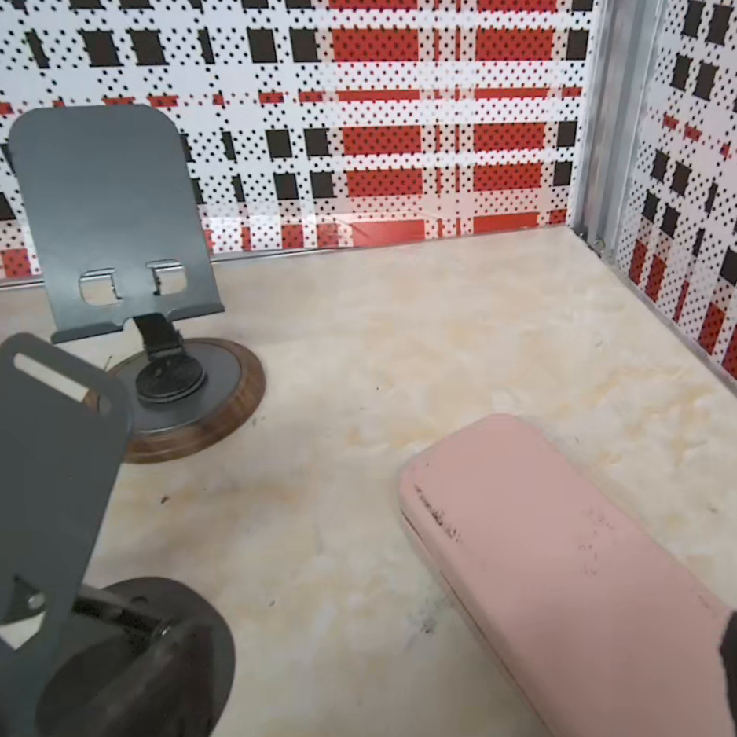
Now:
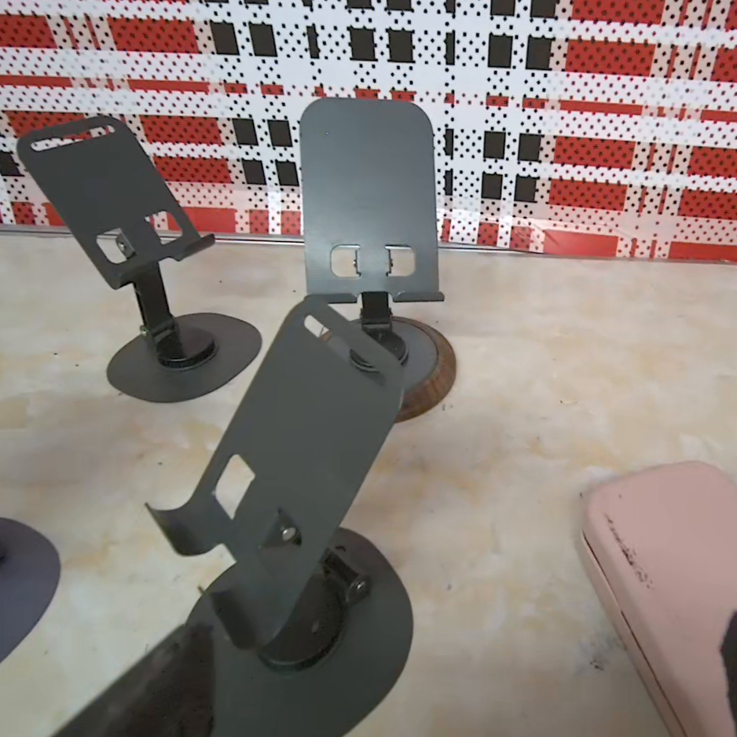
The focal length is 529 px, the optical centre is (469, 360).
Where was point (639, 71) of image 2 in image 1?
[408, 56]
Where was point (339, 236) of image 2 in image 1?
[86, 262]
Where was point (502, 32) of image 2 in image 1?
[260, 26]
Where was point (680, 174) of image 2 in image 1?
[468, 151]
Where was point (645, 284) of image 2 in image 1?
[451, 260]
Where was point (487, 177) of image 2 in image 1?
[279, 178]
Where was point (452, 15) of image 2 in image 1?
[200, 10]
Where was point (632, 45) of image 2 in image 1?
[396, 32]
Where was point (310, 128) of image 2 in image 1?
[19, 146]
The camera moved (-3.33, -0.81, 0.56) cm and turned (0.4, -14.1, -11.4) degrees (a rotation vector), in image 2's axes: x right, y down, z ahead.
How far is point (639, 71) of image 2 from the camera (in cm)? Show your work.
In image 1: (408, 56)
Lens distortion: small, but non-square pixels can throw off triangulation
Estimated depth ≈ 41.9 cm
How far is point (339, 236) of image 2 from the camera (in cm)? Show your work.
In image 1: (86, 262)
Lens distortion: small
With the camera's turn undone = (86, 262) rotated by (-0.4, 14.1, 11.4) degrees = (279, 225)
Disparity in x = 279 - 339 = -60 px
Pixels from centre = 279 - 469 = -190 px
Depth = (focal length * move right - pixels from centre * move ahead) / disparity = (529 * (-3.33) - (-190) * 0.56) / (-60) = (-1761.57 - (-106.4)) / (-60) = -1655.17 / (-60) = 27.6 cm
